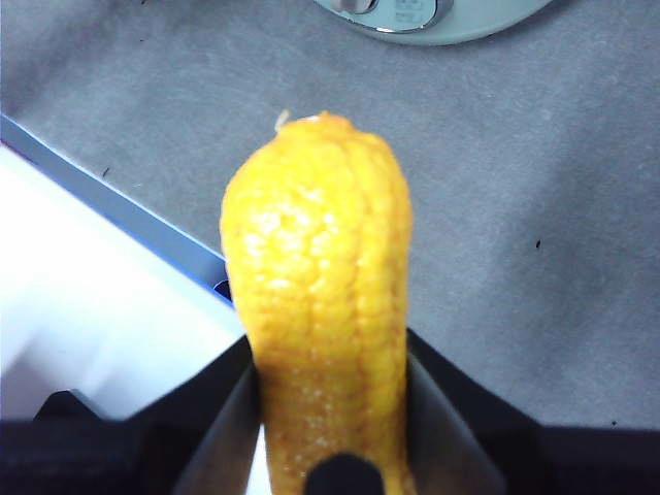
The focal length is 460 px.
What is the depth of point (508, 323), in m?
0.323
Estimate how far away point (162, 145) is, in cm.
39.4
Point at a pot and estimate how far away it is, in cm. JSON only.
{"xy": [433, 21], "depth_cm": 30.2}
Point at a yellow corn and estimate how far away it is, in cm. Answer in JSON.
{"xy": [320, 299], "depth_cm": 9.2}
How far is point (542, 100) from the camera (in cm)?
34.4
